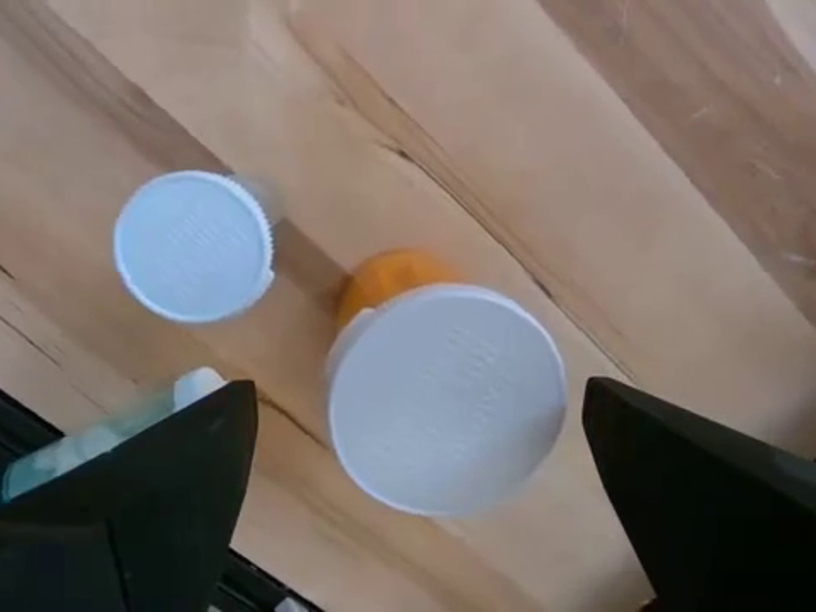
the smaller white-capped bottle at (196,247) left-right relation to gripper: Left.
